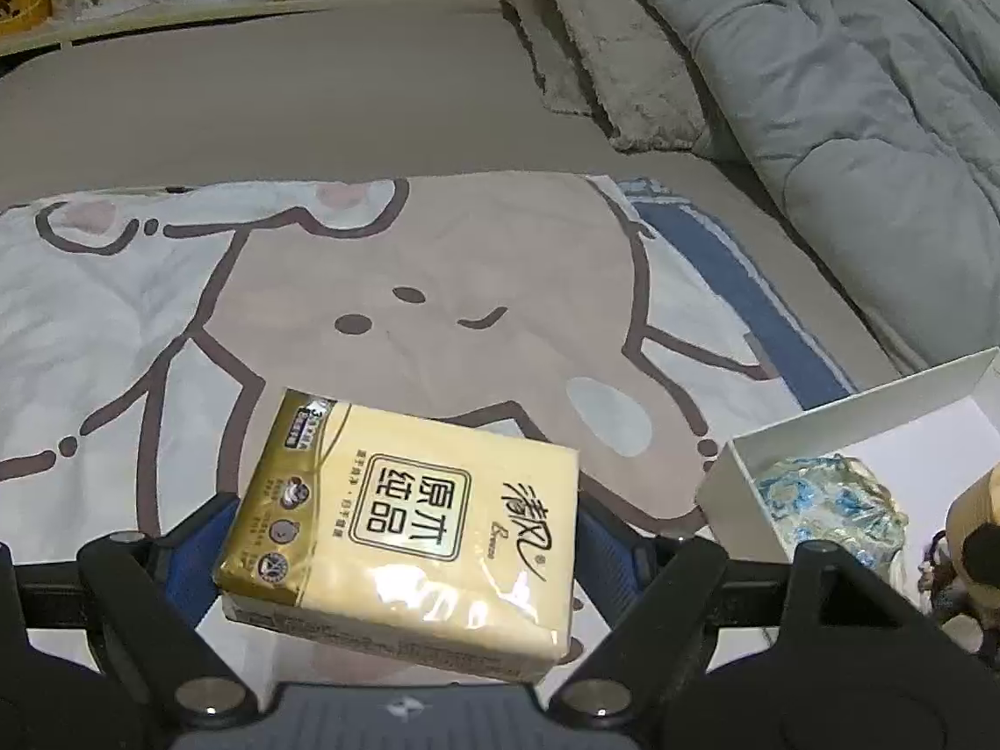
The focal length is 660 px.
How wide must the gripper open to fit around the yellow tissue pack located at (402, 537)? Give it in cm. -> approximately 6.8 cm
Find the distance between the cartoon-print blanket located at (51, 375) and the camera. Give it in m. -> approximately 0.356 m
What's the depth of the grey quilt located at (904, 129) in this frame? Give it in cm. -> approximately 48.7 cm
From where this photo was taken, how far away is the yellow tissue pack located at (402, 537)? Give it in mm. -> approximately 124 mm
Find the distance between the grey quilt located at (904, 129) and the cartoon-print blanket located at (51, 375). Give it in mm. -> approximately 767 mm
